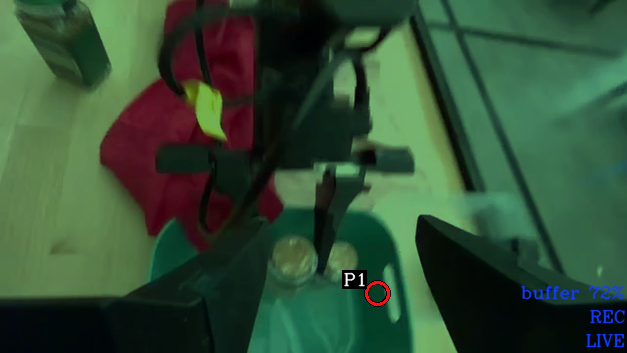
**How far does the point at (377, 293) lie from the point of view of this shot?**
I'd say 30.7 cm.

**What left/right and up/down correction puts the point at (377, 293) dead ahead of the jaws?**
5.3 cm to the right and 15.8 cm down, then it's aligned.

